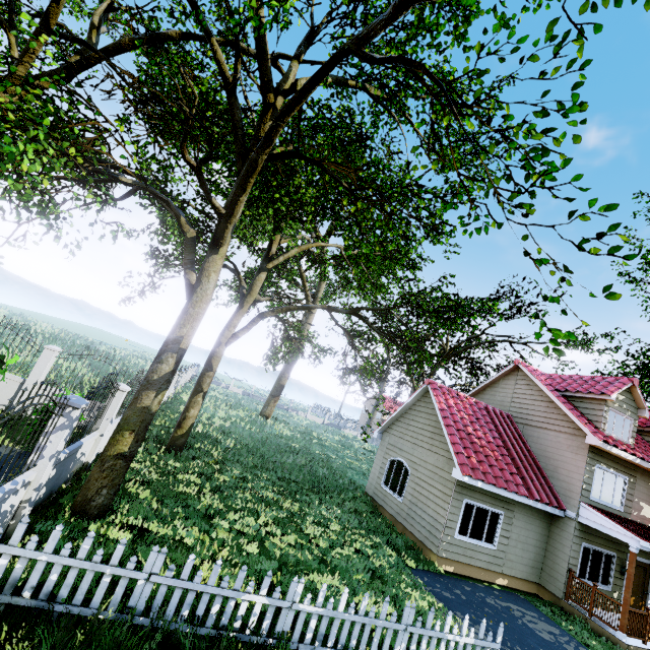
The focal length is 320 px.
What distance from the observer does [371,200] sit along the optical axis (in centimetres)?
890

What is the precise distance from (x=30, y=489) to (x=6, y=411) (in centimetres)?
272

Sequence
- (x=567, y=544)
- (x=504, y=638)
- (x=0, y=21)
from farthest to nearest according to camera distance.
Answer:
(x=567, y=544) > (x=0, y=21) > (x=504, y=638)

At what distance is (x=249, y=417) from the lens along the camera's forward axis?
27.8 meters

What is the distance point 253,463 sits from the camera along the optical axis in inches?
581

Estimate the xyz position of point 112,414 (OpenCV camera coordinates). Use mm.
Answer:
(-6000, 2534, 9164)

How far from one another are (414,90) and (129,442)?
13.1 metres

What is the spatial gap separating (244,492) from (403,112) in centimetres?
1478

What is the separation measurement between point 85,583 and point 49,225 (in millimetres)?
7828

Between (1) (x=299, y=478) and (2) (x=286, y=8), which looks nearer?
(2) (x=286, y=8)

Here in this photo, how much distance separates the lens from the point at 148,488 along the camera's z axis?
880 centimetres

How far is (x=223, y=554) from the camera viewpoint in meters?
6.97

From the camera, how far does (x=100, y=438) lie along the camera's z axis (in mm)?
9016

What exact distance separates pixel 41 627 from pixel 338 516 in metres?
9.46

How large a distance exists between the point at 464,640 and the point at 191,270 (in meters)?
10.2

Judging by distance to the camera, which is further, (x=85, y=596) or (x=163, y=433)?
(x=163, y=433)

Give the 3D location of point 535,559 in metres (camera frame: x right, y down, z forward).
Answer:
(8.32, 9.24, 12.83)

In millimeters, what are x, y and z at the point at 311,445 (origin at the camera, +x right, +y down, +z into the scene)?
(-1111, 9755, 26344)

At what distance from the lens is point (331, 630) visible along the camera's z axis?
227 inches

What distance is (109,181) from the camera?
10656 mm

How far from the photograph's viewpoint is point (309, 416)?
52906 mm

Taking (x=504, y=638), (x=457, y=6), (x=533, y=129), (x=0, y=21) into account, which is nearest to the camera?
(x=533, y=129)

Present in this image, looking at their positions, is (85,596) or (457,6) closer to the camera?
(85,596)
